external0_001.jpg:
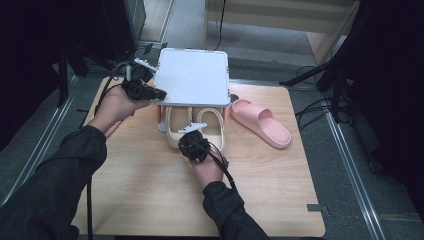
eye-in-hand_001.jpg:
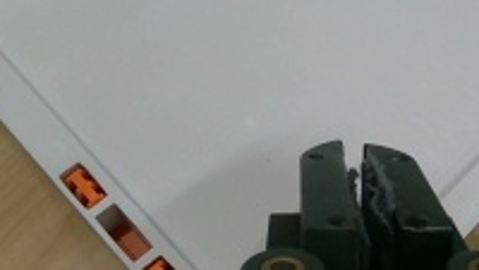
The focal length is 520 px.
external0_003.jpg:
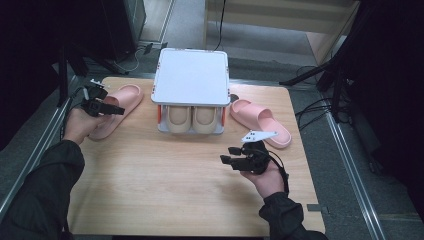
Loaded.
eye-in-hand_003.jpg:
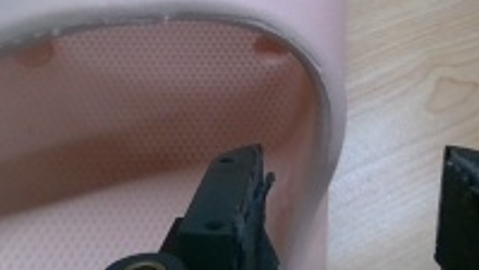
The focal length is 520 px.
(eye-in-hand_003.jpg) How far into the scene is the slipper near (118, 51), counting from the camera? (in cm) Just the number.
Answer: 16.7
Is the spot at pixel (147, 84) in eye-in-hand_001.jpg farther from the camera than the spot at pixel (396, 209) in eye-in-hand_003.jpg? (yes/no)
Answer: no
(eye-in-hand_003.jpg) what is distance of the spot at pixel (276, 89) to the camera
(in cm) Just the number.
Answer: 16.5
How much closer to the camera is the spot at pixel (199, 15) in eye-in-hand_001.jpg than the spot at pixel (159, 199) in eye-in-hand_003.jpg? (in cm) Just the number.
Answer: 2.4
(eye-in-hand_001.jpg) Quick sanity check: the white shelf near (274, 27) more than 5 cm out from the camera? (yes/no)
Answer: yes
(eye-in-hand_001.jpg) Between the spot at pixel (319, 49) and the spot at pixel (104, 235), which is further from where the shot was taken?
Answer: spot at pixel (319, 49)
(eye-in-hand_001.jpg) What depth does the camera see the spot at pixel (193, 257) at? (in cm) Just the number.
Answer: 10.4
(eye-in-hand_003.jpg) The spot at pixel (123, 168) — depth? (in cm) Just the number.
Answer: 15.8
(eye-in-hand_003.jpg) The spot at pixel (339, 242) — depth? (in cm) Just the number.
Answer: 15.3
